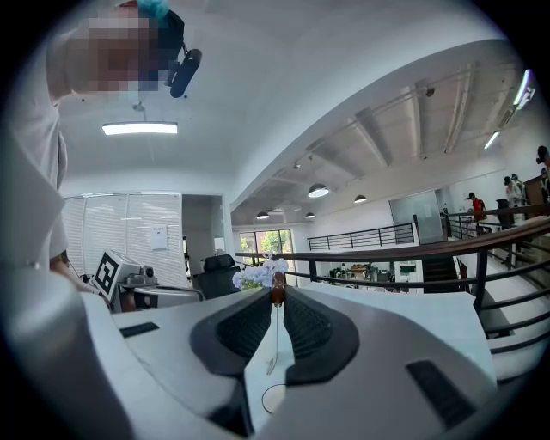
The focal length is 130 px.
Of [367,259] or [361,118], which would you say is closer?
[367,259]

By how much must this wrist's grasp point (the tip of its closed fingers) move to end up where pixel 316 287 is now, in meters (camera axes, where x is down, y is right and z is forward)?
(0.449, 0.307, 0.798)

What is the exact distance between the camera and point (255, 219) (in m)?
5.629

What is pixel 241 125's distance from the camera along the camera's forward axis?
2.343 m

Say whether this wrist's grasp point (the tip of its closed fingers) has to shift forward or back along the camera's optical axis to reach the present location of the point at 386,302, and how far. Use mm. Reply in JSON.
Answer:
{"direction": "forward", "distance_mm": 384}

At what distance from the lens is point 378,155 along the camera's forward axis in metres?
3.491

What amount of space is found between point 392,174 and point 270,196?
5.144 meters

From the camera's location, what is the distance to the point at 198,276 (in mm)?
1173

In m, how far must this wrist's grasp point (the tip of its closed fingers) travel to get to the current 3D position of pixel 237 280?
0.274

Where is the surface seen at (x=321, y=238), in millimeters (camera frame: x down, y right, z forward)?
(920, 2423, 6806)

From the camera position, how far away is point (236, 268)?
1466 mm

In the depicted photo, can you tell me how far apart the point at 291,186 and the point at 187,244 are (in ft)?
13.977

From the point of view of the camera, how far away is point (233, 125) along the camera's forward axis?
232.2cm

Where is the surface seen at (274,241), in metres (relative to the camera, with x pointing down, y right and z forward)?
(0.945, -0.128, 6.215)

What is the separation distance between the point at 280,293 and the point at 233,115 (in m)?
3.070

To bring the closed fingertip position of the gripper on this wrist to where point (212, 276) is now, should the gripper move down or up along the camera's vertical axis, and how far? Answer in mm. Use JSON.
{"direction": "down", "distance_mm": 538}

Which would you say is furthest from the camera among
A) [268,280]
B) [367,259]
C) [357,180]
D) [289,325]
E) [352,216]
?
[352,216]

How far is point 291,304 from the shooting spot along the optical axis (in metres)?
0.087

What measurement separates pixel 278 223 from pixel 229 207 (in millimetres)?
3375

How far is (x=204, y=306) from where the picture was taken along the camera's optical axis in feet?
0.209

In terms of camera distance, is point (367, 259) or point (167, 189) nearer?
point (367, 259)

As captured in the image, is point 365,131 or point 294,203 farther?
point 294,203

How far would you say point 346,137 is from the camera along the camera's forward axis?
2.871 meters

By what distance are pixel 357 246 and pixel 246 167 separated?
6004 millimetres

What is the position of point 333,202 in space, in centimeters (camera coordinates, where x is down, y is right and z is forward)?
(-93.2, 270.4, 597.1)

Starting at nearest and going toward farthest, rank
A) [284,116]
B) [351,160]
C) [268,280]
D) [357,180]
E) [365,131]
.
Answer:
1. [268,280]
2. [284,116]
3. [365,131]
4. [351,160]
5. [357,180]

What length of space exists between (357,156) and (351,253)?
4.272m
